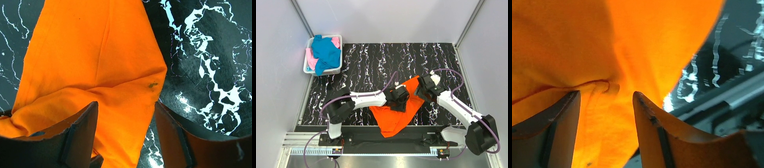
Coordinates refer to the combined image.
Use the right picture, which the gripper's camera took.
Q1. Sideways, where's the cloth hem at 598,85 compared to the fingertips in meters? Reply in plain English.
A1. About 0.006 metres to the left, I think.

